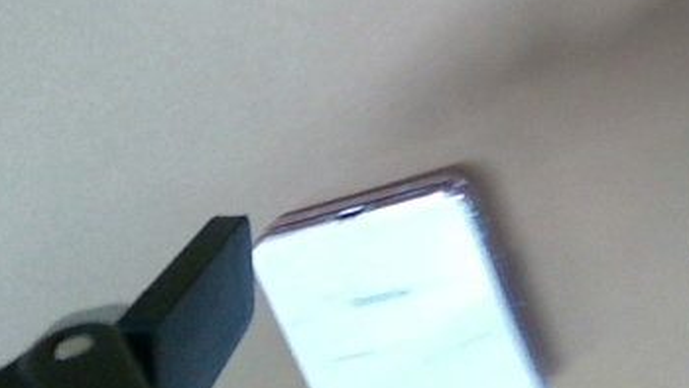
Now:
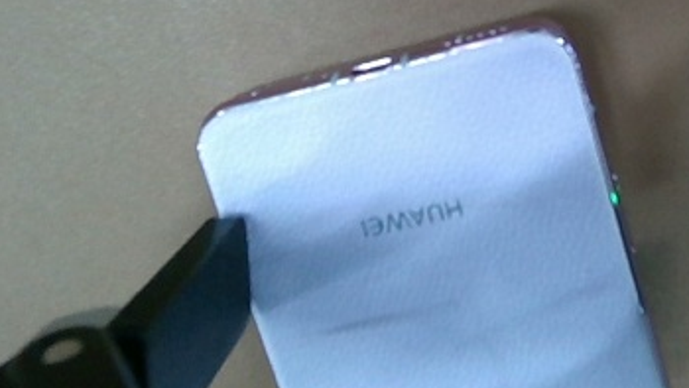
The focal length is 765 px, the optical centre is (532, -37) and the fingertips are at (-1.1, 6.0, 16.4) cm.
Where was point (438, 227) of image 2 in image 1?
[394, 302]
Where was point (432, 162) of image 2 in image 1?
[388, 268]
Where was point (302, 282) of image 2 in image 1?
[318, 337]
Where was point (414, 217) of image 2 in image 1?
[381, 297]
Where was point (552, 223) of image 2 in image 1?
[459, 299]
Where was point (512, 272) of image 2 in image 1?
[439, 326]
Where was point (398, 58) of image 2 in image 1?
[366, 206]
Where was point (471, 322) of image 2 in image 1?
[418, 354]
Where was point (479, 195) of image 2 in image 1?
[416, 285]
